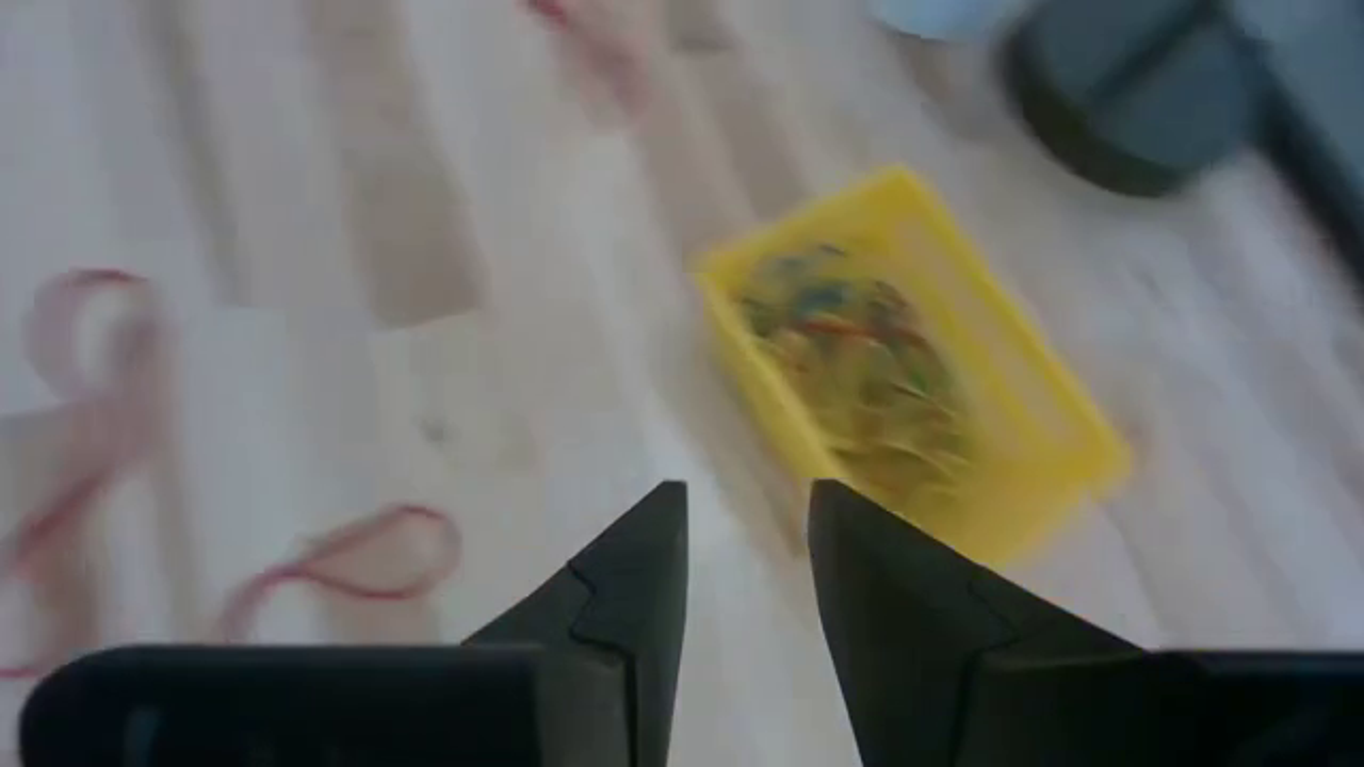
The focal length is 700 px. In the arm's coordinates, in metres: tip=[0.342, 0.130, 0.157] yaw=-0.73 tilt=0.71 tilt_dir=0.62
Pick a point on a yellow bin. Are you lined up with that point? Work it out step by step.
Yellow bin: pixel (1049, 450)
Where the gripper would land if it went straight down: (630, 579)
Offset right in the picture ≈ 0.172 m
Offset up in the picture ≈ 0.053 m
Picture right, in the arm's axes = (cos(yaw), sin(yaw)) = (cos(-0.73), sin(-0.73)) = (0.745, -0.667)
Picture up, in the arm's axes = (-sin(yaw), cos(yaw)) = (0.667, 0.745)
Move = offset right × picture right + offset up × picture up = 0.172 × (0.745, -0.667) + 0.053 × (0.667, 0.745) = (0.163, -0.075) m
New position = tip + move = (0.342, 0.130) + (0.163, -0.075) = (0.505, 0.055) m
Length of the move = √(0.163² + (-0.075)²) = 0.179 m
Lined up (within 0.02 m)? 0.179 ≥ 0.02, so no
